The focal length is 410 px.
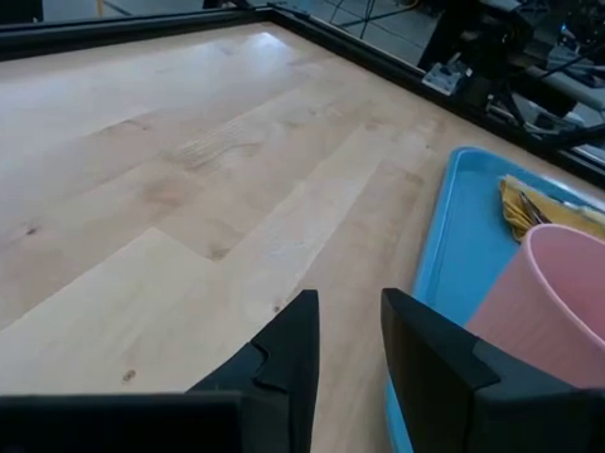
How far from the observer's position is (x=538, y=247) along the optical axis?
177 millimetres

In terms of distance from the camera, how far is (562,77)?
2.786 feet

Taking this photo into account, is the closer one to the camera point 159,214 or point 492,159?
point 159,214

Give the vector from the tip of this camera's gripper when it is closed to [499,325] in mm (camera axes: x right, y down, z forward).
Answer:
(64, 18, 45)

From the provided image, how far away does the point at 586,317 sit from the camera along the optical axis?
7.35 inches

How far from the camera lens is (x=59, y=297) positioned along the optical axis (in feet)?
0.651

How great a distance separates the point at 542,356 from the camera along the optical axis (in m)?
0.136

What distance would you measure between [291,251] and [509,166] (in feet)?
1.126

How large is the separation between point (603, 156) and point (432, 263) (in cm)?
55.0

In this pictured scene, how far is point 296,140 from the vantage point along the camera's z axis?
40.3 centimetres

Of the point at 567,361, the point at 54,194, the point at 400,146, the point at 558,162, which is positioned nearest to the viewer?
the point at 567,361

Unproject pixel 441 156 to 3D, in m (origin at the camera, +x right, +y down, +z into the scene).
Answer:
(0.169, -0.085, 0.494)

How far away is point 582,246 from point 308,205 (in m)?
0.190

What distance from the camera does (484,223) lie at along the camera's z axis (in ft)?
1.298

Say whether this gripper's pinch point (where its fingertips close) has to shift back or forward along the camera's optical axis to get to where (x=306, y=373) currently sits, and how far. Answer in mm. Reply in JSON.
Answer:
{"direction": "back", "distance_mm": 33}

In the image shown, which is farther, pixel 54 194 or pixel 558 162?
pixel 558 162

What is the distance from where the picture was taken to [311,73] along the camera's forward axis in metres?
0.567

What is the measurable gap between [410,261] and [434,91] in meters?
0.435

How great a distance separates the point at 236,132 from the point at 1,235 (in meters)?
0.210

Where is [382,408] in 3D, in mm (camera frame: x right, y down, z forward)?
(41, 94, 208)

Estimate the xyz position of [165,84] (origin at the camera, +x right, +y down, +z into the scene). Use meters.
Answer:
(-0.134, -0.139, 0.402)

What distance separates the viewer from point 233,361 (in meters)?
0.068

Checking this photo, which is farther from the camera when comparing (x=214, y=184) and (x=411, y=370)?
(x=214, y=184)

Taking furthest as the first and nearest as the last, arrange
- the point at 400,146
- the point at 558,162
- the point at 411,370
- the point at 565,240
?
1. the point at 558,162
2. the point at 400,146
3. the point at 565,240
4. the point at 411,370

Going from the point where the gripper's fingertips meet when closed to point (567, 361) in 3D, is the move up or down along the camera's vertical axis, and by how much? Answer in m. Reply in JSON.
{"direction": "down", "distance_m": 0.024}

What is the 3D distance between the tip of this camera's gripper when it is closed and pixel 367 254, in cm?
19.6

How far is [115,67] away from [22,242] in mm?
244
